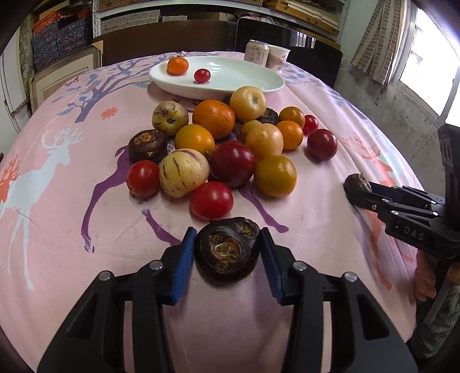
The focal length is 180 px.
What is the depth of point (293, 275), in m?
0.070
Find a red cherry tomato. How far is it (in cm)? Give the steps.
Position in the image: (211, 201)
Opposite edges: (190, 200), (233, 200)
Size in pixels = 233 - 190 = 43 px
Physical size ≈ 3.1 cm
Depth = focal length × physical size / size in pixels = 180 × 3.1 / 43 = 13.0 cm
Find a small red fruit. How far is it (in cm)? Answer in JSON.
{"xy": [310, 126], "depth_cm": 22.4}
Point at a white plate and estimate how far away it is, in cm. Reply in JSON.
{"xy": [230, 74], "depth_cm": 34.4}
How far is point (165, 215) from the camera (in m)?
0.136
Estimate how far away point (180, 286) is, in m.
0.072
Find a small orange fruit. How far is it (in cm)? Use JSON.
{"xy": [213, 114], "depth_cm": 16.9}
